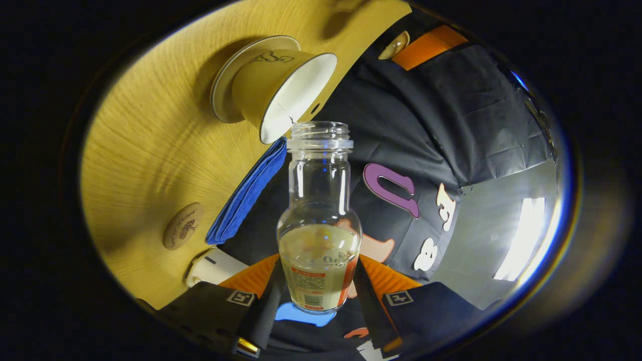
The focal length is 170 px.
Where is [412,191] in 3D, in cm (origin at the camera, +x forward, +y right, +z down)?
(76.8, 49.0, 3.7)

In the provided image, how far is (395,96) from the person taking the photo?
0.639 m

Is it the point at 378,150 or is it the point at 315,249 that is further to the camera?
the point at 378,150

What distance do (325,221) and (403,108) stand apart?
90.1cm

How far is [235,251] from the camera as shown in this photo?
477 millimetres

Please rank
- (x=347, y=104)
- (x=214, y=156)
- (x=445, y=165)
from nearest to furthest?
(x=214, y=156), (x=347, y=104), (x=445, y=165)

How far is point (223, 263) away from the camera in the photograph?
1.056 ft

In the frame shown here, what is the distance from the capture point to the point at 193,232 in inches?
8.04

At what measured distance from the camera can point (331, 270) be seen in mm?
85

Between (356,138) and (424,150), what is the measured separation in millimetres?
454

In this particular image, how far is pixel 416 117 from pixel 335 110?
0.456 metres

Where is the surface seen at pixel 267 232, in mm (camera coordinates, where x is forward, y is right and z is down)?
(528, -193, 194)

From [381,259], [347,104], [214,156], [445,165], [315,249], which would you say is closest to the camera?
[315,249]

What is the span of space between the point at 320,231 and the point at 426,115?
0.899 m

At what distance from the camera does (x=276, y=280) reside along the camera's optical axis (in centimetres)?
9.2

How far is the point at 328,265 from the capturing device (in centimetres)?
8.4

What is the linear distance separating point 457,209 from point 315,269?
1416 mm

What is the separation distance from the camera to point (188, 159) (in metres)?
0.122

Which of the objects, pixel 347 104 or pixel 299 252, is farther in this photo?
pixel 347 104

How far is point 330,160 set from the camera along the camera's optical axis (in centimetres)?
8.8

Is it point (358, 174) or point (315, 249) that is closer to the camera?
point (315, 249)

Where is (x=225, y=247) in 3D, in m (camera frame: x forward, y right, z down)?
(0.470, -0.351, 0.261)

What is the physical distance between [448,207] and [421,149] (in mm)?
552
